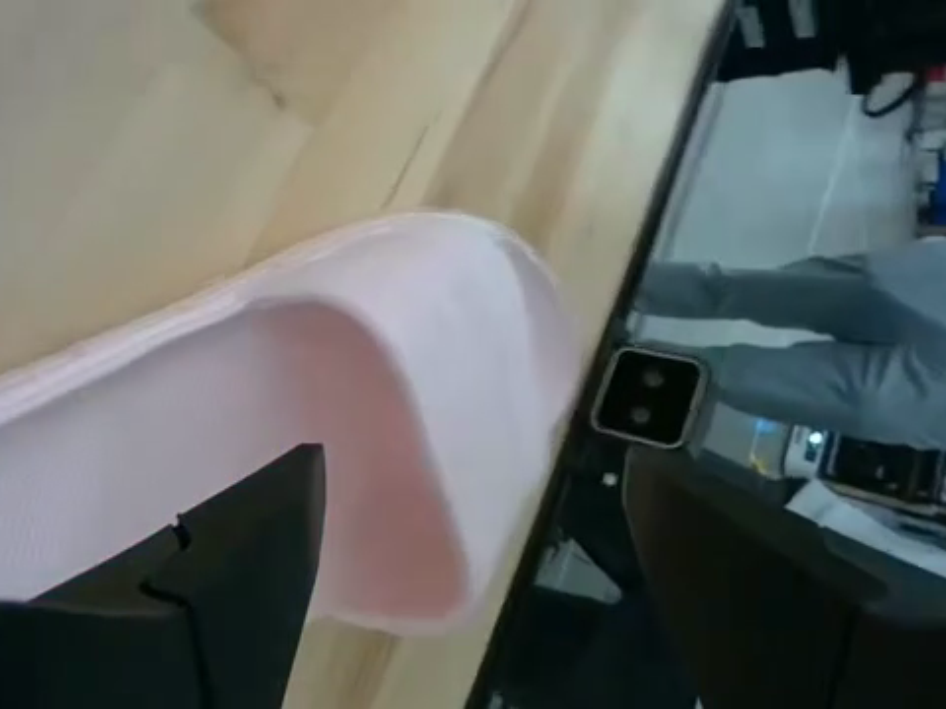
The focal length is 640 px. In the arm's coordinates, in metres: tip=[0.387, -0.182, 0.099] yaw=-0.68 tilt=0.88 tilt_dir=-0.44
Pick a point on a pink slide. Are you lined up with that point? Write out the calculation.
Pink slide: pixel (381, 347)
Spot straight below the gripper: (261, 415)
Error right in the image: about 0.010 m
Error up in the image: about 0.018 m
Image right, in the arm's axes = (cos(yaw), sin(yaw)) = (cos(-0.68), sin(-0.68)) = (0.778, -0.629)
Image up, in the arm's axes = (-sin(yaw), cos(yaw)) = (0.629, 0.778)
Move = error right * image right + error up * image up = 0.010 * (0.778, -0.629) + 0.018 * (0.629, 0.778) = (0.019, 0.008) m
New position = tip + move = (0.387, -0.182) + (0.019, 0.008) = (0.406, -0.174) m
Distance to move = sqrt(0.019^2 + 0.008^2) = 0.021 m
Lined up (within 0.02 m)? 0.021 >= 0.02, so no
